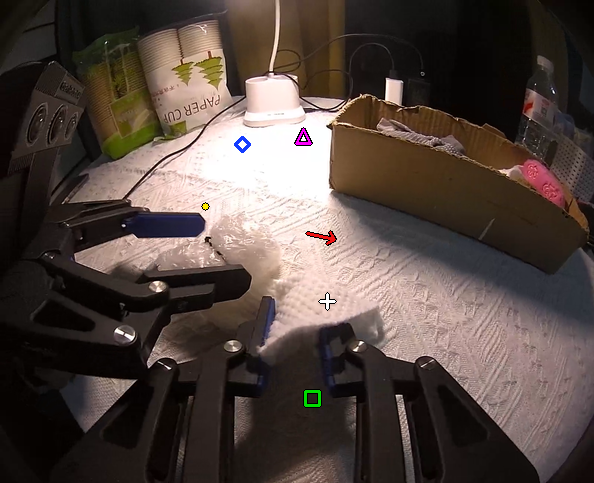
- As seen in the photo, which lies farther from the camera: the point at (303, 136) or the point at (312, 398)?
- The point at (303, 136) is more distant.
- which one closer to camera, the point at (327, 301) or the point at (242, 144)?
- The point at (327, 301).
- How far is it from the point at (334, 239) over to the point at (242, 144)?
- Somewhere around 8.0in.
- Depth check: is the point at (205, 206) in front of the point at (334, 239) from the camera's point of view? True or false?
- False.
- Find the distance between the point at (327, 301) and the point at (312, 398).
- Best guess: 2.1in.
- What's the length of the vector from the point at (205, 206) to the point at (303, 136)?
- Around 6.7in, point to point.
